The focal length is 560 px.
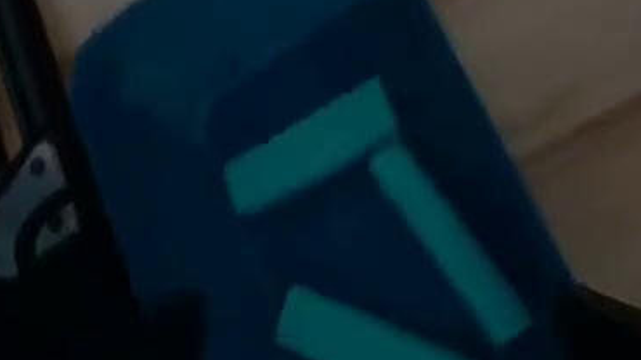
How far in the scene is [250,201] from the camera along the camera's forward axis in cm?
22.9

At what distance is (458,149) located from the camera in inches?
8.05

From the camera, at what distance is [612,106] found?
0.627ft

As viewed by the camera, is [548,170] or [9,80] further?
[9,80]

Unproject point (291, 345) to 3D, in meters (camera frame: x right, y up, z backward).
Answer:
(-0.011, -0.064, -0.213)

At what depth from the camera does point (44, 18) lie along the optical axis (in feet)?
1.029

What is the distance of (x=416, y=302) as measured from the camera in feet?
0.659

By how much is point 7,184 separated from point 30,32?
0.095m

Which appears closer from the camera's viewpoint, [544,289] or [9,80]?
[544,289]

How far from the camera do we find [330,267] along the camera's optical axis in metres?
0.216

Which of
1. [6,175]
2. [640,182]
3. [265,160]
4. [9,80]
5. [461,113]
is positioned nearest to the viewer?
[640,182]

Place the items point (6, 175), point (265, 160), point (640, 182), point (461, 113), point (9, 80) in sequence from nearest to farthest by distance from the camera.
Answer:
point (640, 182) < point (461, 113) < point (265, 160) < point (6, 175) < point (9, 80)

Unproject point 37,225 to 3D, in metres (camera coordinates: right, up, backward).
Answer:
(-0.129, -0.021, -0.255)

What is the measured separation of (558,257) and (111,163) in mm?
162

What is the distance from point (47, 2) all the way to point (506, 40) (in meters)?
0.247

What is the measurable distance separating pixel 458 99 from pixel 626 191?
65 mm

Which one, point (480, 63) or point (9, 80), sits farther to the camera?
point (9, 80)

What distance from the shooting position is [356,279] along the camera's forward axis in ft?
0.694

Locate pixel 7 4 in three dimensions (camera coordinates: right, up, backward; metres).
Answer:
(-0.171, 0.096, -0.313)

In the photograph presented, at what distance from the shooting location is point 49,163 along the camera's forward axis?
0.869 feet

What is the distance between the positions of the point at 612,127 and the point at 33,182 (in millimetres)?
244

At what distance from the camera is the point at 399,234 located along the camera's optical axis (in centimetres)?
20.6

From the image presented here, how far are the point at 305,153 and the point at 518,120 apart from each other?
0.080 meters
